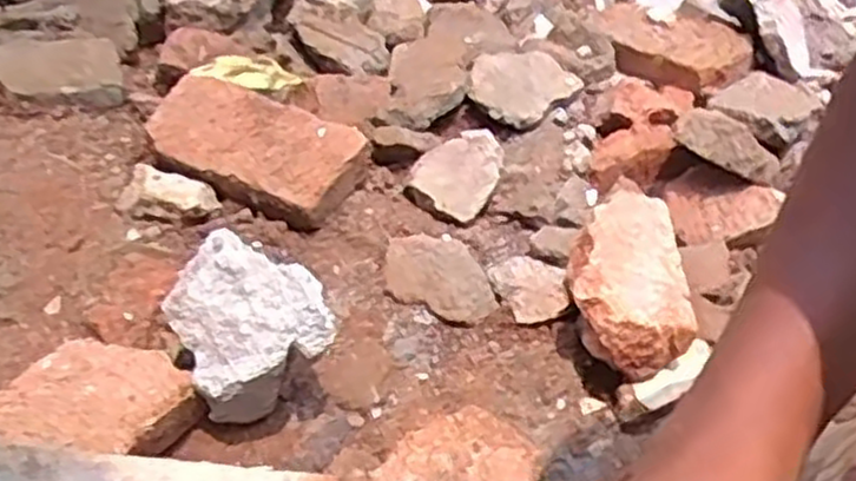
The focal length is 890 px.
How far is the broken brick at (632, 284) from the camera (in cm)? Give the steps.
Edge pixels: (607, 196), (654, 375)
True size ~ 13.1 cm
Apparent size = sqrt((654 - 607)**2 + (375 - 196)**2) = 185 px
Distance from the camera = focal length * true size / apparent size = 890 * 13.1 / 185 = 63.0 cm
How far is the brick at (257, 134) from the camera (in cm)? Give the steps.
Edge pixels: (156, 109), (357, 181)
True size ~ 16.7 cm
Apparent size = sqrt((357 - 156)**2 + (181 - 109)**2) = 214 px
Distance from the camera = focal length * true size / apparent size = 890 * 16.7 / 214 = 69.5 cm
